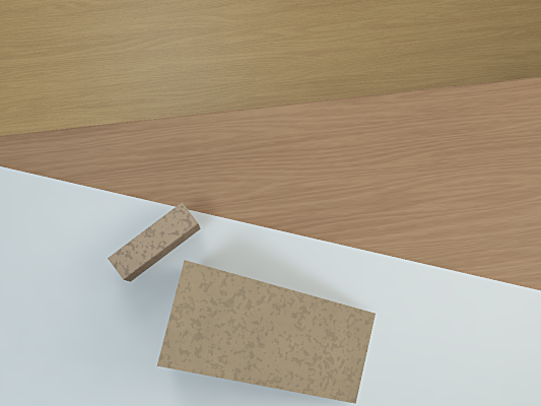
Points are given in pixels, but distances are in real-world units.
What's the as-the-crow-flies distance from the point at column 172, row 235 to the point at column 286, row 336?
Approx. 13.1 cm.
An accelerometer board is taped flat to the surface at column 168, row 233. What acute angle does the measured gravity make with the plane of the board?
Approx. 90 degrees.
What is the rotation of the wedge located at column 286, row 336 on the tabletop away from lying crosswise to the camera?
Approx. 13 degrees.
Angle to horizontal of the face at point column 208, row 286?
Approx. 28 degrees.
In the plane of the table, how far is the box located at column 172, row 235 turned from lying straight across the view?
Approx. 38 degrees.
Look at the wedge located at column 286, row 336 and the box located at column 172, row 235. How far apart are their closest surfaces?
Approx. 2.5 cm.
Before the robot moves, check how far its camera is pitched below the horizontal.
Approx. 79 degrees.
